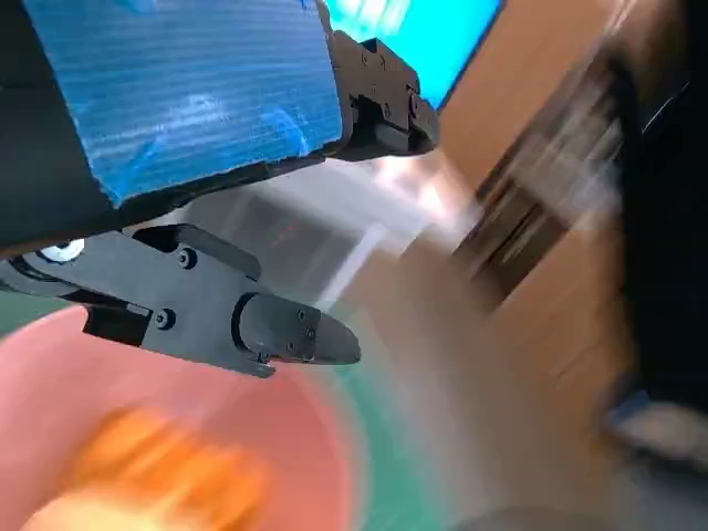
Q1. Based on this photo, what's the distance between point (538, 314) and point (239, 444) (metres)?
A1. About 2.424 m, straight-line.

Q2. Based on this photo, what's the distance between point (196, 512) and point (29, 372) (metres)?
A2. About 0.111 m, straight-line.

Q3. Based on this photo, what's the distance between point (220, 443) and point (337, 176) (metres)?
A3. About 0.853 m, straight-line.

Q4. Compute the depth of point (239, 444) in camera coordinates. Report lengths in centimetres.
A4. 29.7 cm.

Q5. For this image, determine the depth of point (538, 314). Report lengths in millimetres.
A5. Approximately 2440 mm.

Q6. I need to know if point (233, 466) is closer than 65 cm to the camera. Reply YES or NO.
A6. YES

